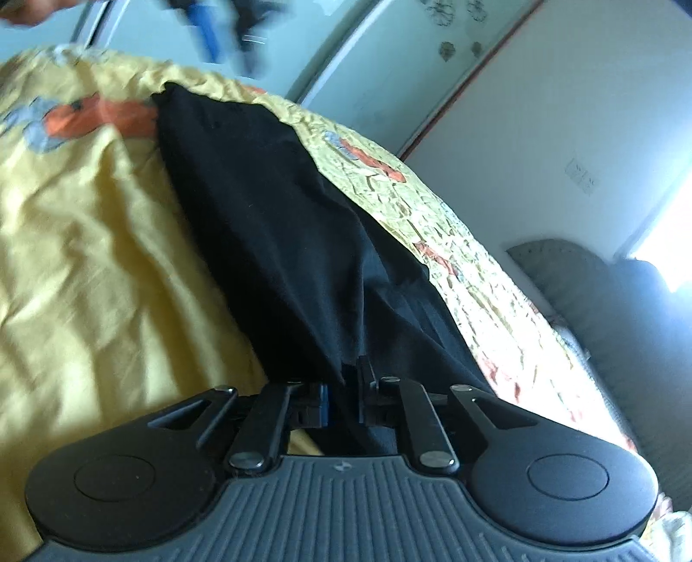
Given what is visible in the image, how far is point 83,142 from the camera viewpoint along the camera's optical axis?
0.145 metres

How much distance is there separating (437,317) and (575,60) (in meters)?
1.786

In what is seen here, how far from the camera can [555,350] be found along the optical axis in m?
0.569

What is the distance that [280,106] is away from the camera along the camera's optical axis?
0.460 m

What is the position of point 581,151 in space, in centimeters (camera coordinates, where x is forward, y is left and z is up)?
(112.1, -112.5, 65.4)

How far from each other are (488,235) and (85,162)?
1560 mm

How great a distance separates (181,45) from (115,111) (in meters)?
0.699

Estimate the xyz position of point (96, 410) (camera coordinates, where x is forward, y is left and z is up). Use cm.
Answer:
(7.8, 8.1, -3.9)

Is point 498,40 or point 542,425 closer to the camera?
point 542,425

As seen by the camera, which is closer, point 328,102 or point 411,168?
point 328,102

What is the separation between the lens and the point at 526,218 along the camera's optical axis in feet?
4.326

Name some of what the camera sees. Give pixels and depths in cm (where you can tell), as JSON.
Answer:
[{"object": "yellow flower-printed bedspread", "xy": [87, 242], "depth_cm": 11.4}, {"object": "long black cloth pants", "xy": [277, 225]}]

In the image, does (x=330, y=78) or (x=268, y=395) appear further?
(x=330, y=78)

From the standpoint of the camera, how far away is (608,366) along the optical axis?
109.5cm

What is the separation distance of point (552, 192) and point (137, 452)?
163.3cm

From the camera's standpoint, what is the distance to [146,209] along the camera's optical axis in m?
0.153

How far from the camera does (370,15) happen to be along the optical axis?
0.772 m

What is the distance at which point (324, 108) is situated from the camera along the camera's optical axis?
3.485ft
